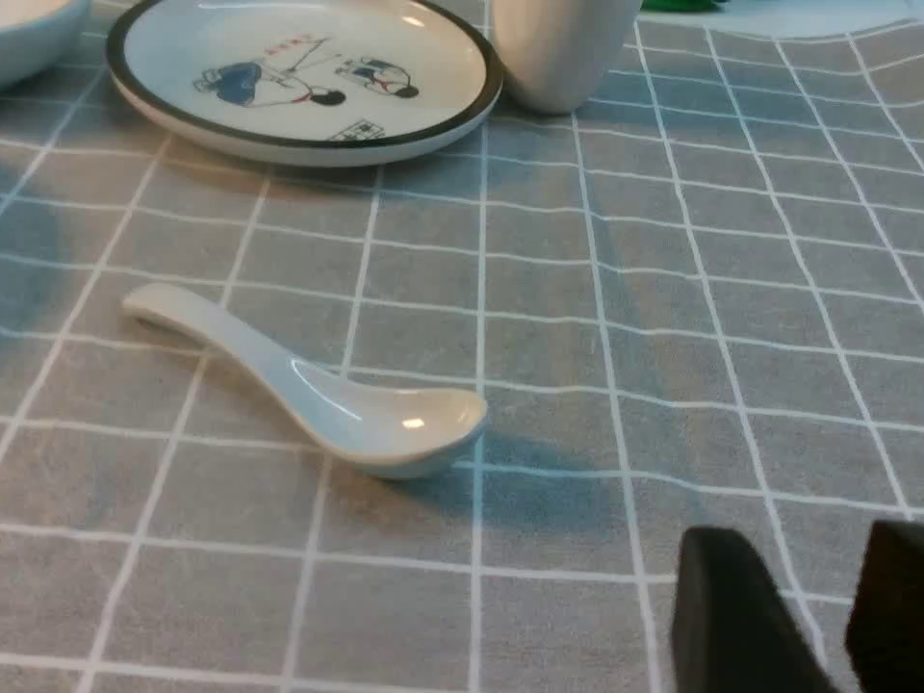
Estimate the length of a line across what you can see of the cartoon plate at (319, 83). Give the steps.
Real span ≈ 18.0 cm
Edge pixels: (115, 83), (501, 83)
Span in the image = 501 − 115 = 386 px
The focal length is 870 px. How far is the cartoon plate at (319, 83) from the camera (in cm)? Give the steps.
Depth = focal length × real span ÷ span in the image = 870 × 18.0 ÷ 386 = 40.6 cm
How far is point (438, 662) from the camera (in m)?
0.236
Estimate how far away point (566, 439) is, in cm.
30.2
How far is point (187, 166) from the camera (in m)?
0.390
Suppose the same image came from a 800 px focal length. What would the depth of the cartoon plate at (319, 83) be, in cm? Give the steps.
Depth = focal length × real span ÷ span in the image = 800 × 18.0 ÷ 386 = 37.3 cm
